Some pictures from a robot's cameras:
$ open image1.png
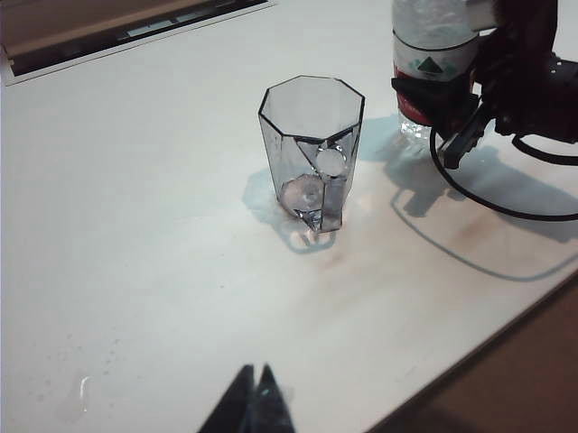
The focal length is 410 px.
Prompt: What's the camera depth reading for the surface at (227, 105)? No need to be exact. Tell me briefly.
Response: Approximately 0.48 m.

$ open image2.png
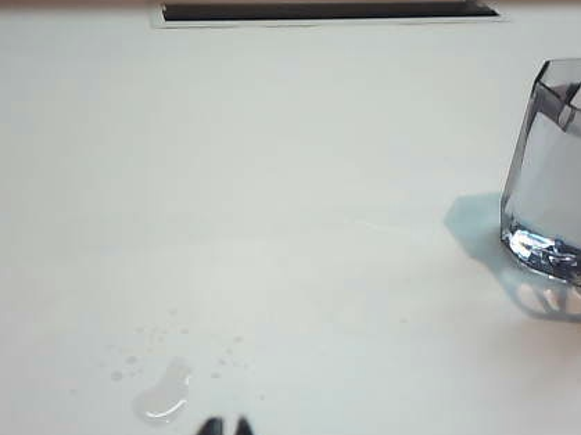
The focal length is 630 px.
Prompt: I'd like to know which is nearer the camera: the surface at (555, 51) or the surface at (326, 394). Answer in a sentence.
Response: The surface at (326, 394) sits closer.

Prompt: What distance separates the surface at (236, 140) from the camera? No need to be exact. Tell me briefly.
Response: 0.45 m or so.

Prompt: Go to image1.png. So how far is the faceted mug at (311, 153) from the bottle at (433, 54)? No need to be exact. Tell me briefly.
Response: 0.13 m or so.

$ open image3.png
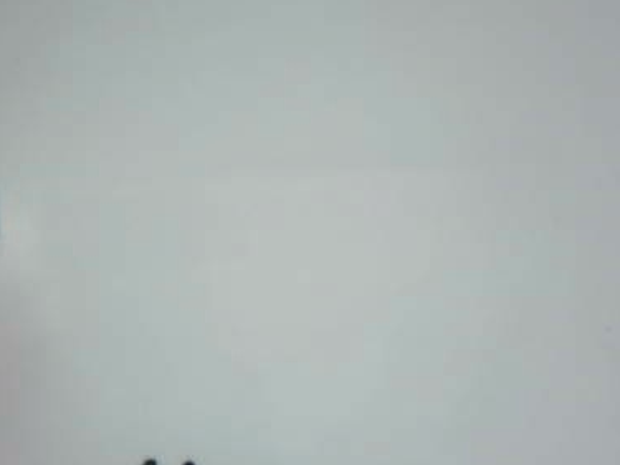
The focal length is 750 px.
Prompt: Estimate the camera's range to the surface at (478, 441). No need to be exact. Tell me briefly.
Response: 0.23 m, roughly.

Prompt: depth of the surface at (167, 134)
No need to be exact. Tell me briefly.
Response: Maybe 0.37 m.

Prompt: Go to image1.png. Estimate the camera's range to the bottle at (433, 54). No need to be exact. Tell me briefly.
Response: Approximately 0.32 m.

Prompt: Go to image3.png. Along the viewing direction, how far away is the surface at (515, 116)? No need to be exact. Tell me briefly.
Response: Estimated at 0.36 m.

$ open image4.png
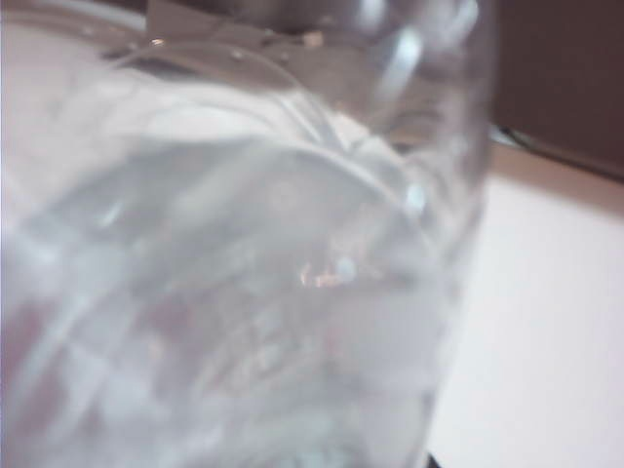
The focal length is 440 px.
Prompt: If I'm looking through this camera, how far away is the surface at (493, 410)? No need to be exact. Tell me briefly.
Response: Approximately 0.21 m.

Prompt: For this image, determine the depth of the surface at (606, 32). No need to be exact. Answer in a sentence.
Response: It's about 0.45 m away.

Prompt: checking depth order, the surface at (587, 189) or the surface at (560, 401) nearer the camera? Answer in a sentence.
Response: I'd say the surface at (560, 401).

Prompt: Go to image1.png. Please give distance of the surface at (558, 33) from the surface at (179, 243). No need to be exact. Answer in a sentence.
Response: I'd say 0.60 m.

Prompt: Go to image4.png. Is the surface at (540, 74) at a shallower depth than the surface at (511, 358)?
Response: no

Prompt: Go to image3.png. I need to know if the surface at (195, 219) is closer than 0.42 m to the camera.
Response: yes

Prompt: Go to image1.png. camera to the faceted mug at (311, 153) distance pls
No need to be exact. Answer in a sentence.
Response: It's about 0.28 m away.

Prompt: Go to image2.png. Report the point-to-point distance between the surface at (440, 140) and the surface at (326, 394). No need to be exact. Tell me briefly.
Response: approx 0.26 m

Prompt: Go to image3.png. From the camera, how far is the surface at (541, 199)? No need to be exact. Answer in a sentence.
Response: It's 0.31 m away.

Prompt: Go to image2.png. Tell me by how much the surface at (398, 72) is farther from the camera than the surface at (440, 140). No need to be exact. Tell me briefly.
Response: 0.10 m, approximately.

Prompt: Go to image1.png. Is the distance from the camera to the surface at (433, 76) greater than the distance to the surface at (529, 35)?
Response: yes

